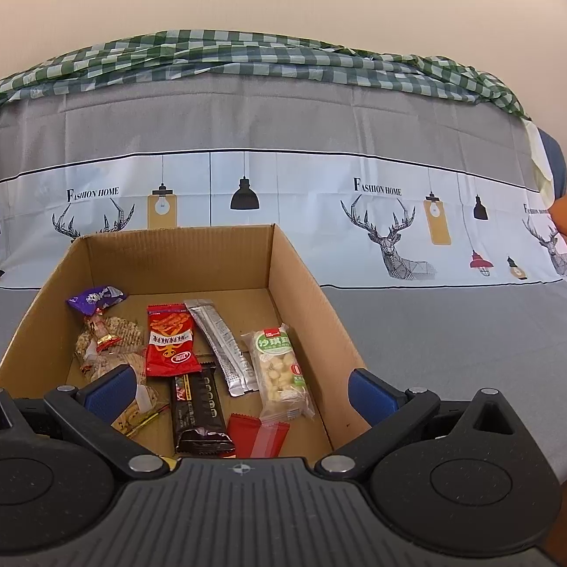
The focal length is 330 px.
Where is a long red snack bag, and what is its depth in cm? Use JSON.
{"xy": [169, 353], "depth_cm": 35.9}
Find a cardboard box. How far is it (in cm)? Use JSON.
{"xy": [258, 284], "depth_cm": 49.5}
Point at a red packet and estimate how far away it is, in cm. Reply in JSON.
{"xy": [254, 439], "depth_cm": 27.0}
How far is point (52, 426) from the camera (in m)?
0.076
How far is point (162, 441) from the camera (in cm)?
27.7
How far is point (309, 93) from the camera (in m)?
0.608
